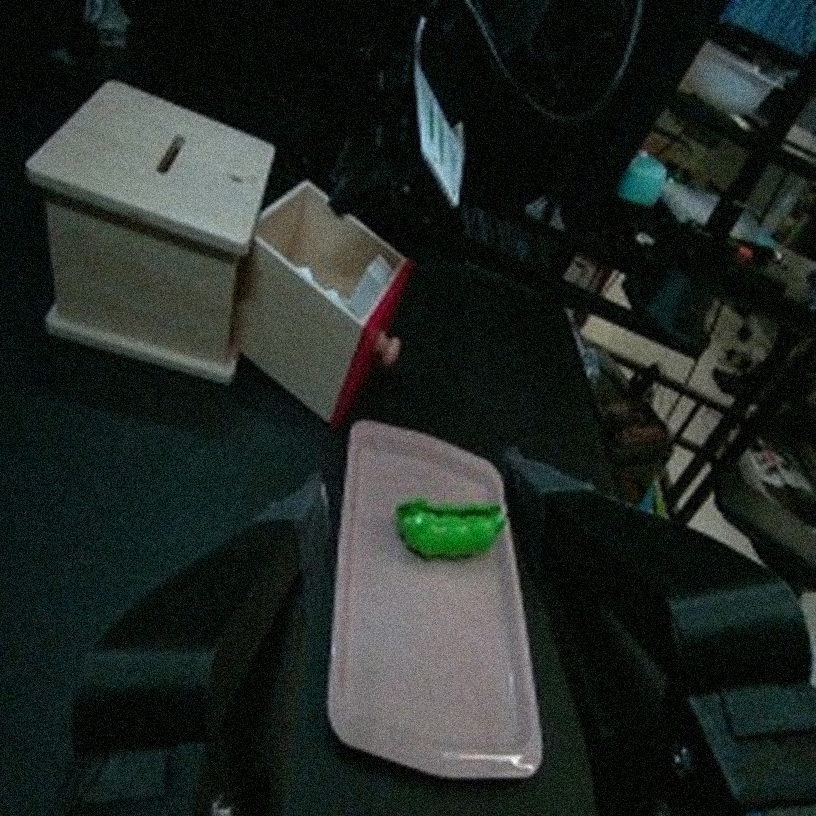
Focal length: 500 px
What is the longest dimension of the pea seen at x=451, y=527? 8.5 cm
